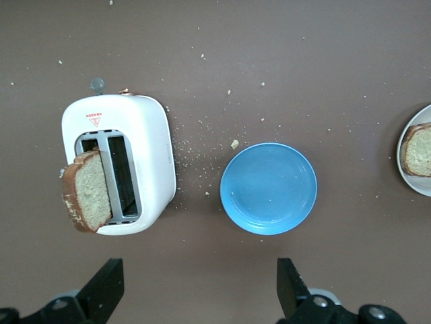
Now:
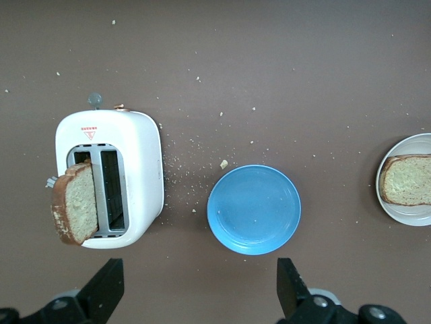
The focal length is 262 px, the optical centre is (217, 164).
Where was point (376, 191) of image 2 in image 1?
[397, 163]
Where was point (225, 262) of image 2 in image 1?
[241, 243]
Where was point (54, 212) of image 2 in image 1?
[66, 201]
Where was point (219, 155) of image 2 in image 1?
[229, 135]
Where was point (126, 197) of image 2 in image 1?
[137, 182]
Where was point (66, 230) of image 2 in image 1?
[79, 218]
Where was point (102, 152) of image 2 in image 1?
[109, 138]
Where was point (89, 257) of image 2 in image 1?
[106, 244]
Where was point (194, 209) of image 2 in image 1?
[208, 192]
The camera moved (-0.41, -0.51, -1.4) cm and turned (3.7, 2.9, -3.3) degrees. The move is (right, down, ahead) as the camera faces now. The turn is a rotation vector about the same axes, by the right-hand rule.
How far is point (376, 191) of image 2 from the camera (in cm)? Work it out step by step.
Same point in image 1: (397, 163)
Lens distortion: small
Without the rotation = (397, 163) rotated by (-3.7, -2.9, 3.3) degrees = (378, 189)
Shift in x = 378 - 376 = 2 px, too small to triangulate
Estimated depth ≈ 56.8 cm
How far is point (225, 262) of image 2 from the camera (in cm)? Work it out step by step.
Same point in image 1: (241, 243)
Lens distortion: small
Without the rotation = (241, 243) rotated by (-3.7, -2.9, 3.3) degrees = (223, 262)
Shift in x = 223 - 225 = -2 px, too small to triangulate
Estimated depth ≈ 59.4 cm
